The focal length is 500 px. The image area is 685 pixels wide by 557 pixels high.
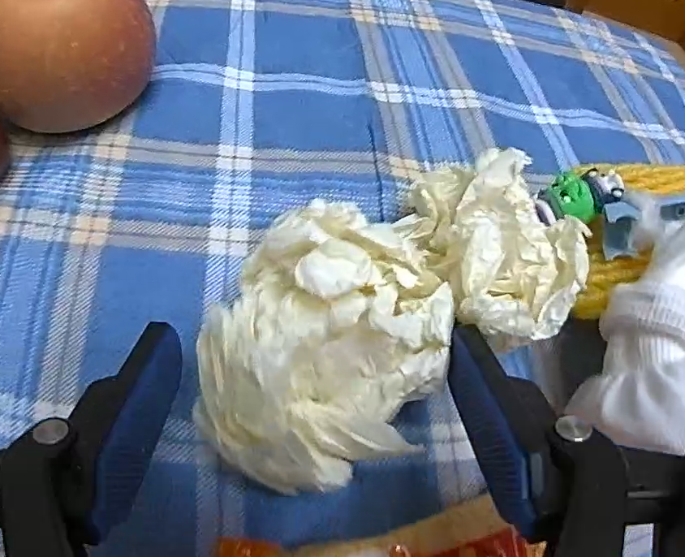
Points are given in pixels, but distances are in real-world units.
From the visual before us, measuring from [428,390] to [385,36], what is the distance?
0.634 ft

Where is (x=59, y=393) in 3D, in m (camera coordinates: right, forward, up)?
(-0.079, 0.124, -0.036)

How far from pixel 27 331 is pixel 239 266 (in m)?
0.071

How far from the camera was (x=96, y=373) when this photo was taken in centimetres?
13.0

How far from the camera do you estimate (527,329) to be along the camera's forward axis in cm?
12.3

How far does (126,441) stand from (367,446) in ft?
0.174

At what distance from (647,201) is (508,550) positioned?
0.393 ft

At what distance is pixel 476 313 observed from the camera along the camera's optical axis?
12.1 centimetres

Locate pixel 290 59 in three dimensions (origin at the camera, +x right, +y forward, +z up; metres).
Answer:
(-0.024, 0.214, 0.101)

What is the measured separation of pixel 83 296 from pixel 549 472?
13.4 cm

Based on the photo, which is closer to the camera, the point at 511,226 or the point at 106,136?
the point at 511,226

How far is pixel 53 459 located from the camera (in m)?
0.068

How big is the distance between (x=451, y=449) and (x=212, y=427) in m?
0.069

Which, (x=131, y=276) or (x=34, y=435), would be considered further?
(x=131, y=276)

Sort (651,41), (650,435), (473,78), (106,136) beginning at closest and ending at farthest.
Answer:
(650,435) → (106,136) → (473,78) → (651,41)

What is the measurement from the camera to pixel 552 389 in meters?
0.154

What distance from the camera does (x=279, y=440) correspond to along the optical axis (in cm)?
10.8

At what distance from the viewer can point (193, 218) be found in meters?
0.162

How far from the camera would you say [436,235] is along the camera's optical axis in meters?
0.139

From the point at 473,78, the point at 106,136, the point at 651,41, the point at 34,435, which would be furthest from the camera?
the point at 651,41

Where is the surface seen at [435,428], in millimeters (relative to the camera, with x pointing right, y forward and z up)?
(27, 142, -45)

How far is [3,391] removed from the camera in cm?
11.9

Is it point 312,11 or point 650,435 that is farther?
point 312,11
